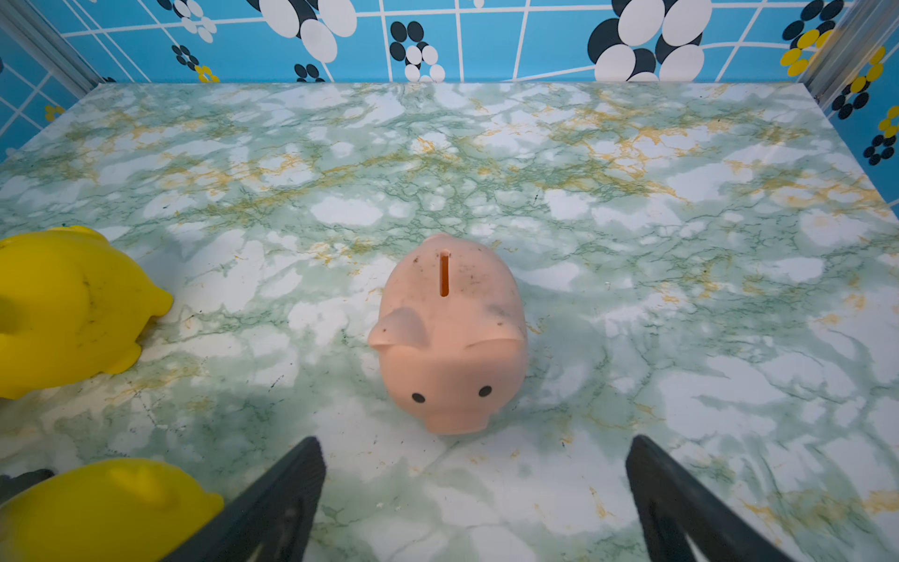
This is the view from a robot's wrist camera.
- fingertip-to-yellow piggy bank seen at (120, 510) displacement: 178 millimetres left, 83 millimetres down, 29 millimetres forward.
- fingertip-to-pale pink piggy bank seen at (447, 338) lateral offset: 11 millimetres left.
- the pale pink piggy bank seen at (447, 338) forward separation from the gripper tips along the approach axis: 71 millimetres.
